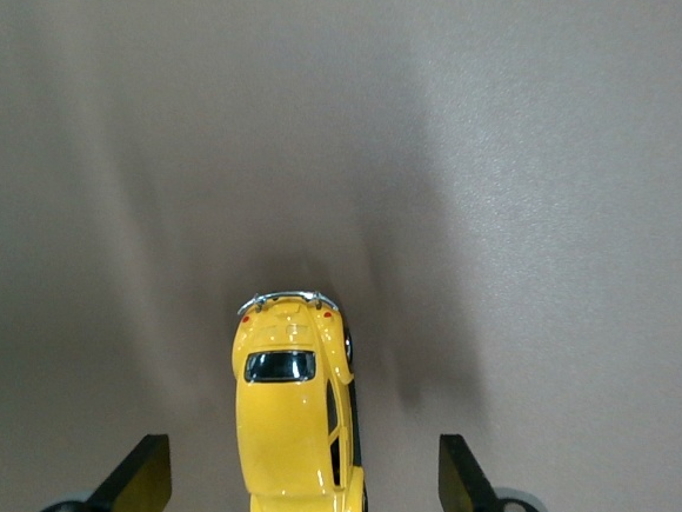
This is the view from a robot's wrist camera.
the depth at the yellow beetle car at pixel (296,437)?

Depth: 160 mm.

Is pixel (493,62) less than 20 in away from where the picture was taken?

yes

